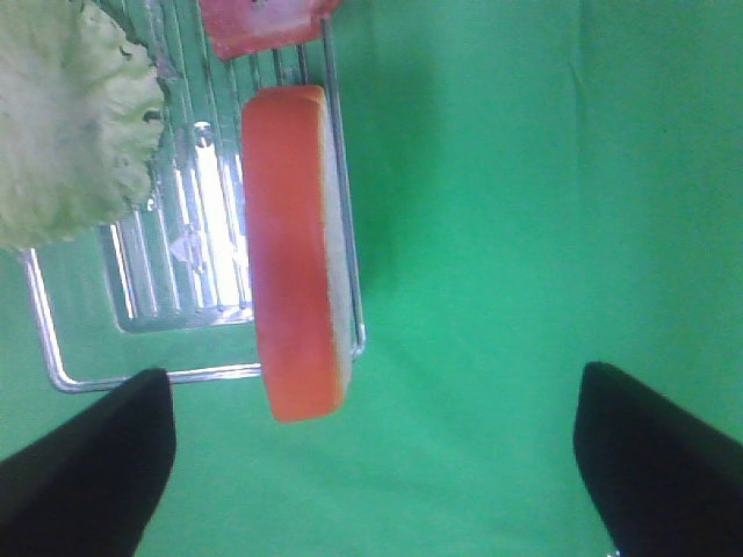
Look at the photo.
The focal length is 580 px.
Operator: Should the arm shift up or down, in the image from its camera, to be aimed at the lettuce located at <81, 89>?
Robot: up
Operator: In which direction and by how much should the end effector translate sideways to align with the lettuce located at <81, 89>, in cm?
Robot: left 12.4
Operator: the depth at the lettuce located at <81, 89>, in cm?
Robot: 25.8
